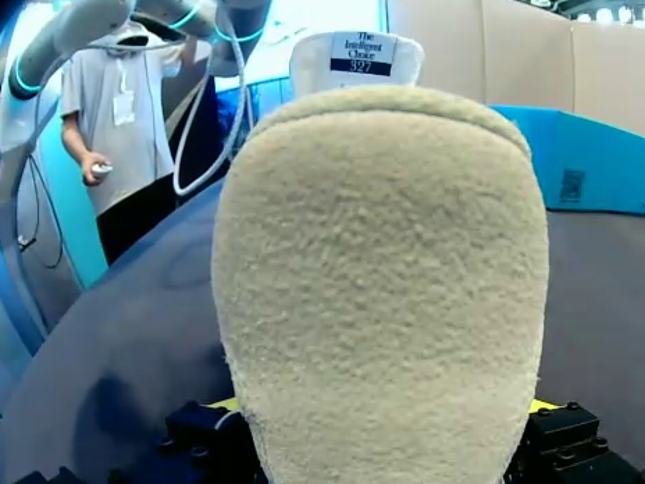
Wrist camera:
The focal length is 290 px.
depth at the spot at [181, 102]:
170.7 cm
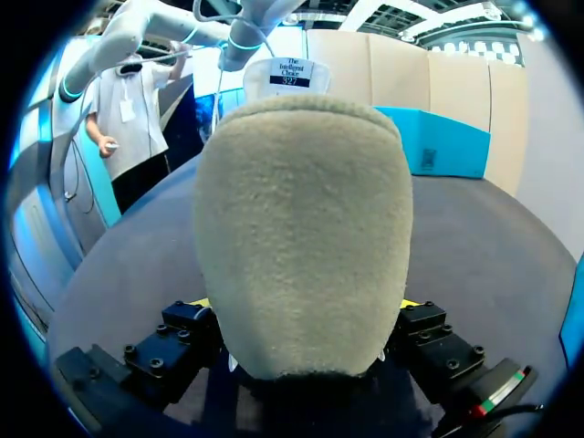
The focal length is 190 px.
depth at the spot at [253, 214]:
4.7 cm
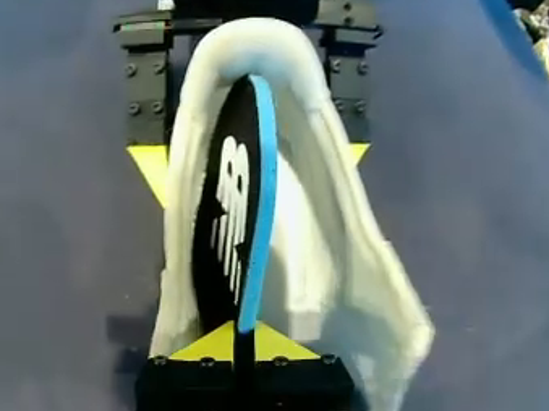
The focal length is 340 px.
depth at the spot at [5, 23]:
21.2 cm
